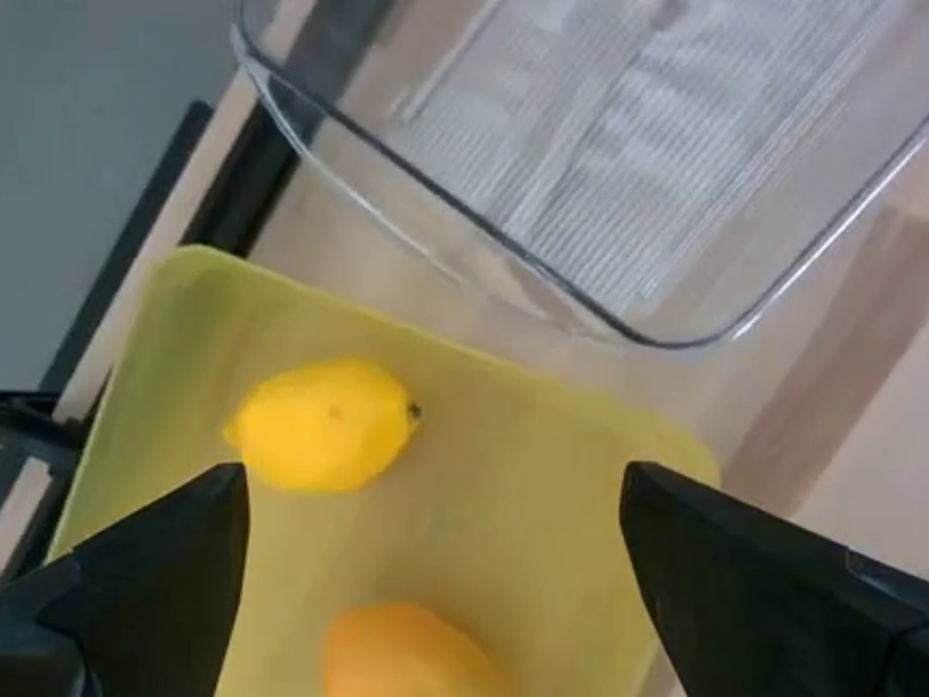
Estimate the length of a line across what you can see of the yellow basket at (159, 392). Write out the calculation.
Physical span ≈ 21.6 cm
Edges: (81, 458), (650, 668)
Apparent span = √((650 − 81)² + (668 − 458)²) = 607 px
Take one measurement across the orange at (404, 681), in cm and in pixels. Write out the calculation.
Physical span ≈ 6.5 cm
Edges: (325, 681), (512, 681)
Apparent span = 512 − 325 = 187 px
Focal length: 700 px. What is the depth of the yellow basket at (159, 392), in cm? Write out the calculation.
Depth = focal length × physical span ÷ apparent span = 700 × 21.6 ÷ 607 = 24.9 cm
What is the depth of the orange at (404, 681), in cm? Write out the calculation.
Depth = focal length × physical span ÷ apparent span = 700 × 6.5 ÷ 187 = 24.3 cm
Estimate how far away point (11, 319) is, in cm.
133.8
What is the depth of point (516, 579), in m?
0.263
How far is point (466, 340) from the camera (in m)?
0.271
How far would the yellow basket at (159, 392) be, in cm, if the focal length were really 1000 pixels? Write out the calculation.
Depth = focal length × physical span ÷ apparent span = 1000 × 21.6 ÷ 607 = 35.6 cm
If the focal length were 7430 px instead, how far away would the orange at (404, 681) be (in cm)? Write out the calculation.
Depth = focal length × physical span ÷ apparent span = 7430 × 6.5 ÷ 187 = 258.3 cm
